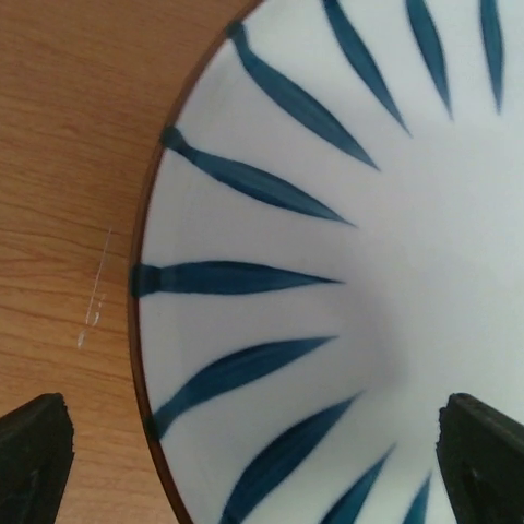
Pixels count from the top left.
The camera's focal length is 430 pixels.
- Say the move that gets the fingers lined up with the bowl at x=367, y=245. I need it in inches. Number only. Positive means left and up.
= -1.2, +1.1
- How much more forward travel do the fingers need to be level with the bowl, in inches? Number only.
= 1.4
